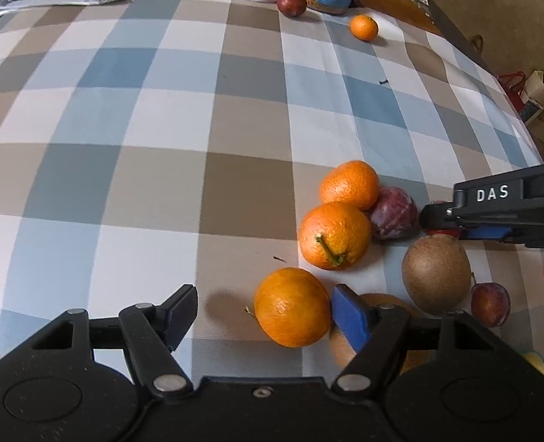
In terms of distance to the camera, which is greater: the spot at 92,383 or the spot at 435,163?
spot at 435,163

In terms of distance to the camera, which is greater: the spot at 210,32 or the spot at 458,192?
spot at 210,32

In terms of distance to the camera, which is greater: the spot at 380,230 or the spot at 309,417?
spot at 380,230

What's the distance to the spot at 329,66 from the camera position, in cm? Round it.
30

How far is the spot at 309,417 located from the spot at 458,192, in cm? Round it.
15

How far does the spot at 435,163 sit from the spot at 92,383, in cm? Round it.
31

